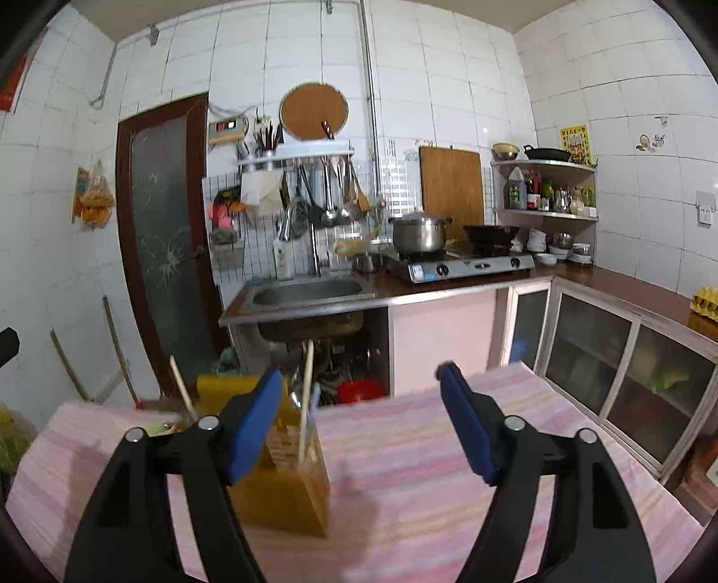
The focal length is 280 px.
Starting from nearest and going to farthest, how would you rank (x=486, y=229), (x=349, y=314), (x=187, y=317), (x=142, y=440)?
(x=142, y=440) → (x=349, y=314) → (x=486, y=229) → (x=187, y=317)

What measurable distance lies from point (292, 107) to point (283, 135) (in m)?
0.17

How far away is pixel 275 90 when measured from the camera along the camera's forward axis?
1.16m

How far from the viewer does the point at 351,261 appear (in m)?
1.48

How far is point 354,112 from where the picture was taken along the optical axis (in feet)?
4.26

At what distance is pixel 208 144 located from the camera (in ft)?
3.84

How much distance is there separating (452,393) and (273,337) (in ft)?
3.37

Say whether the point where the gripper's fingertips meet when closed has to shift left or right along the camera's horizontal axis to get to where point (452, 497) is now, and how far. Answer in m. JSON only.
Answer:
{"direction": "right", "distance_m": 0.107}

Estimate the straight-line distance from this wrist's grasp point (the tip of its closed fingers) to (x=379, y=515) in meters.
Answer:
0.24

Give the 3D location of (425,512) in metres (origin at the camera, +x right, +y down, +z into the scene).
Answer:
(0.073, 0.245, 0.233)

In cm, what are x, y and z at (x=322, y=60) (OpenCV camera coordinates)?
(-21.6, -135.5, 116.3)

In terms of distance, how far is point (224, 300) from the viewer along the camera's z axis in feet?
4.69

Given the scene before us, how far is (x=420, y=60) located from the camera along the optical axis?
126.4 centimetres

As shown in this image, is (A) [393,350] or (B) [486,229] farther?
(B) [486,229]

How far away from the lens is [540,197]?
141.0cm

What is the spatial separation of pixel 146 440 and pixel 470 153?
73.85 inches

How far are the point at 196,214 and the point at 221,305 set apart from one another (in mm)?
534

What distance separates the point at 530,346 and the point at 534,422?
115.6 cm

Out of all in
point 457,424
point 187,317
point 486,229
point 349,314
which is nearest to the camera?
point 457,424

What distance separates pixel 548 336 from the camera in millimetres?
1232

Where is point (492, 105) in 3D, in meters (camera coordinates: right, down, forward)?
(0.925, -1.328, 1.440)

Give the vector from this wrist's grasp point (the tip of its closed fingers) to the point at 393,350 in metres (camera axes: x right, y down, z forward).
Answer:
(0.134, 0.189, 0.963)

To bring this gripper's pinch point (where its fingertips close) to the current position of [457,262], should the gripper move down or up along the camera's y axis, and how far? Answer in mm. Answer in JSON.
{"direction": "up", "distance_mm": 172}

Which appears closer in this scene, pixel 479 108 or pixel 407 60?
pixel 407 60

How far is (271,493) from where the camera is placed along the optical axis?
0.19 m

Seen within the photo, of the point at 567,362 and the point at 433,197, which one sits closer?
the point at 567,362

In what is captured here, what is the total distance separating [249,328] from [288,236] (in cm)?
49.8
